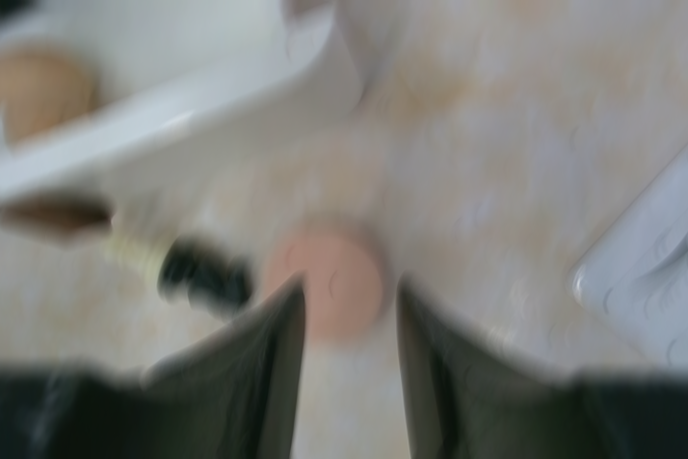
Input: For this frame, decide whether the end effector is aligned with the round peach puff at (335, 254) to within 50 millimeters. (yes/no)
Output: yes
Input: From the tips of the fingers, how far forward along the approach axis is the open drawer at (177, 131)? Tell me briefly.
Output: That'd be 28 millimeters.
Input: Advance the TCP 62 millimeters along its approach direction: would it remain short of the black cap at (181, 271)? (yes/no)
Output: no
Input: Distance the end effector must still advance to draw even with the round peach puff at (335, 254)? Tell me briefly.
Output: 41 millimeters along the approach axis.
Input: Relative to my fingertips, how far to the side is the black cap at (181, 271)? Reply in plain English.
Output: 81 millimeters left to line up with the black cap at (181, 271).
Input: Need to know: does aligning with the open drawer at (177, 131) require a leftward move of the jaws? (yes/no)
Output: yes
